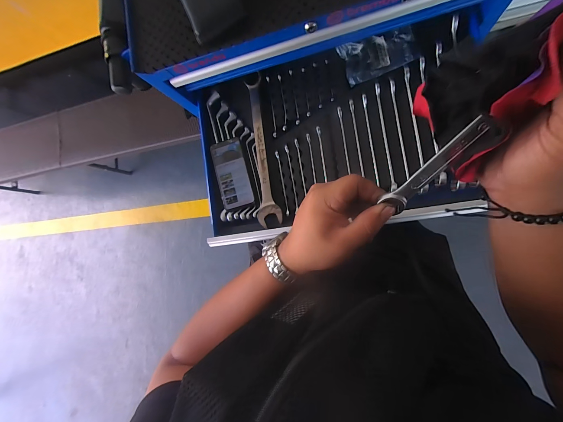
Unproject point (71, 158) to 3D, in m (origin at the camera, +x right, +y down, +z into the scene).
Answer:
(-1.073, -0.266, 1.264)

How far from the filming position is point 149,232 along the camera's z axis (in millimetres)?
1619

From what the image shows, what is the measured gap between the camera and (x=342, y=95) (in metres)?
0.523

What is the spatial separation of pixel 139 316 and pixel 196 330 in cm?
164.2

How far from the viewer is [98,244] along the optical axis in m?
1.735

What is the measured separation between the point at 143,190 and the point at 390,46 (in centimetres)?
161.2

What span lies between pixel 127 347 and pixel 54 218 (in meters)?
1.120

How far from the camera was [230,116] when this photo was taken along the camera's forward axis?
582 millimetres

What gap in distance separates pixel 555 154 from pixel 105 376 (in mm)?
2461

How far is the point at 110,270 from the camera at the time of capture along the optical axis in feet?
5.706

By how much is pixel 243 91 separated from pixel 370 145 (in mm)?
315

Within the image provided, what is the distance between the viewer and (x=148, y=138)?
141.2 centimetres

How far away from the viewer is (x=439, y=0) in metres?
0.387

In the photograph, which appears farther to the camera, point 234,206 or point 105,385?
point 105,385

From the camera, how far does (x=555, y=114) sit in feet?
0.485

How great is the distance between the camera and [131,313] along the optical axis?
1635mm

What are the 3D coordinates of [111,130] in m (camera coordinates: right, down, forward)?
(-0.881, -0.420, 1.287)

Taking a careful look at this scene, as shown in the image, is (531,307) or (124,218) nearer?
(531,307)

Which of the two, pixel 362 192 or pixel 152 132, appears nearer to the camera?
pixel 362 192

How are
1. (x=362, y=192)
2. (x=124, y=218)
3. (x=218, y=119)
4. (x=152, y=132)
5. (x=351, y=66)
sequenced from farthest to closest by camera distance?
(x=124, y=218)
(x=152, y=132)
(x=218, y=119)
(x=351, y=66)
(x=362, y=192)

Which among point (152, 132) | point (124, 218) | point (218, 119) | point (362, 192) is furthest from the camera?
point (124, 218)

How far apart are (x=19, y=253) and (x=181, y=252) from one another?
1.537 m

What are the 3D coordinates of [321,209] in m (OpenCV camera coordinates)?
(0.038, -0.002, 0.236)
